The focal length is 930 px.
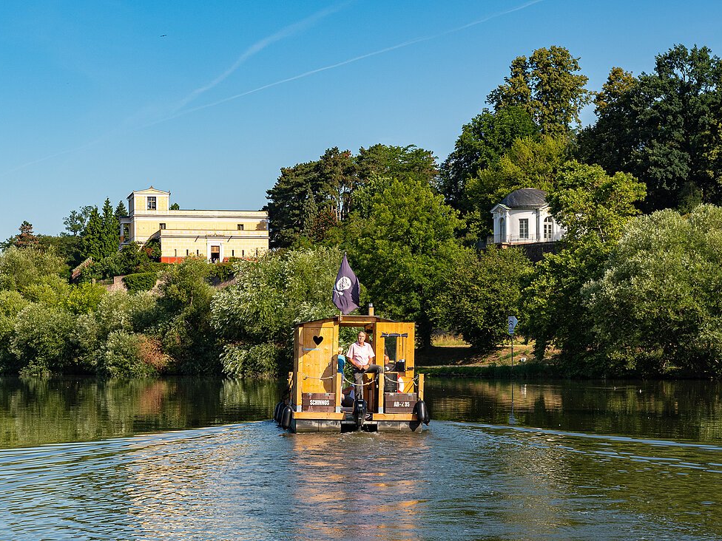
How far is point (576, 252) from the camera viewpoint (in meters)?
60.6

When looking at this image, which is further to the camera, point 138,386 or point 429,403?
point 138,386

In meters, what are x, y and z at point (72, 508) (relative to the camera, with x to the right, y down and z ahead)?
(-5.23, 4.31, 16.94)

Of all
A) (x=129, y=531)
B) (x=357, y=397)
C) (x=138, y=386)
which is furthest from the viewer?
(x=138, y=386)

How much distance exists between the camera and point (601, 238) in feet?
203

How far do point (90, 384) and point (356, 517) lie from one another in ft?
166

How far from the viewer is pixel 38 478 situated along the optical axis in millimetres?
19960

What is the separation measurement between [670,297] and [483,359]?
20.8 meters

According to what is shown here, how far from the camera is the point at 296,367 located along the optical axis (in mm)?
28125

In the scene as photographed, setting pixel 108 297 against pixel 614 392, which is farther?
pixel 108 297

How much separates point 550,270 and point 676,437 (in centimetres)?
3659

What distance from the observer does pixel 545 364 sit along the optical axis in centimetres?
6146

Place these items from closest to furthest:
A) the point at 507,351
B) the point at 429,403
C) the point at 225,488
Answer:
the point at 225,488 → the point at 429,403 → the point at 507,351

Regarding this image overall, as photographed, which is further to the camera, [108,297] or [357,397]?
[108,297]

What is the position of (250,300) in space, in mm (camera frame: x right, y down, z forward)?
(-7895, 2140, 66620)

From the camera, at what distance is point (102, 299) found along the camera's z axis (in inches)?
3059

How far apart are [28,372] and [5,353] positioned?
3.92 m

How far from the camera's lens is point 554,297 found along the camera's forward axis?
59765mm

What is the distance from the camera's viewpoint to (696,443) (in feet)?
79.5

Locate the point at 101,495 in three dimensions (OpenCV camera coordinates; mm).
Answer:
(-5006, 4350, 18058)

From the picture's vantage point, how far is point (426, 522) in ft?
50.3

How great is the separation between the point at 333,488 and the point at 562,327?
142 ft

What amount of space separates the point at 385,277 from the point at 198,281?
15.1m
